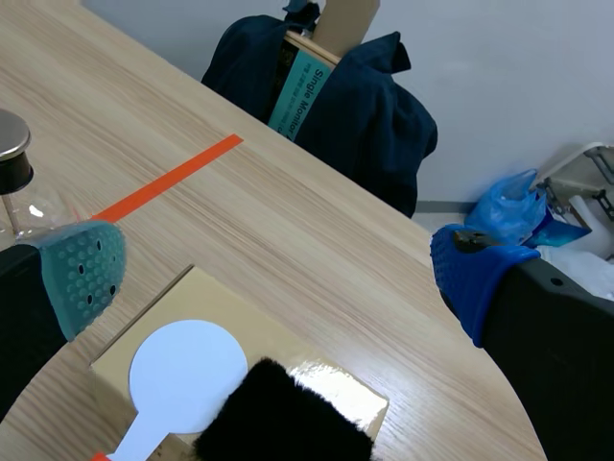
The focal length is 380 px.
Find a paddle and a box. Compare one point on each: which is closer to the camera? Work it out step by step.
Paddle: at (187, 373), depth ≈ 23.5 cm
Box: at (191, 294), depth ≈ 27.0 cm
Comparison: 23.5 < 27.0
Closer to the camera: paddle
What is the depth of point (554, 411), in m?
0.072
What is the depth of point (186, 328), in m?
0.253
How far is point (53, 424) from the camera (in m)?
0.279
